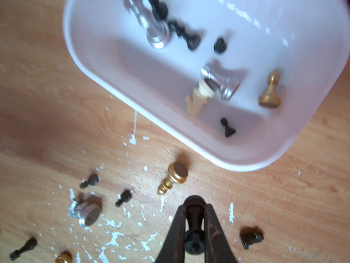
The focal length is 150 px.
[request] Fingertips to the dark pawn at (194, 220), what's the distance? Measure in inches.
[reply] 0.4
